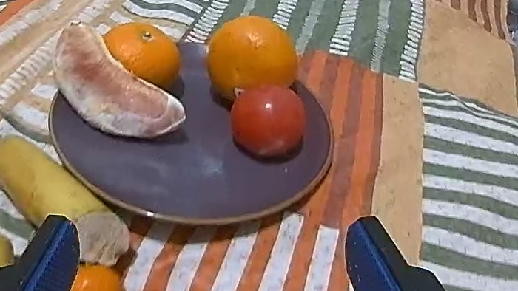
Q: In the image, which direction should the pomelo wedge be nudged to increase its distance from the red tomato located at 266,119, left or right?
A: left
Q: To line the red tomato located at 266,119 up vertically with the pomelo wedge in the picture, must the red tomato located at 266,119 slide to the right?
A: no
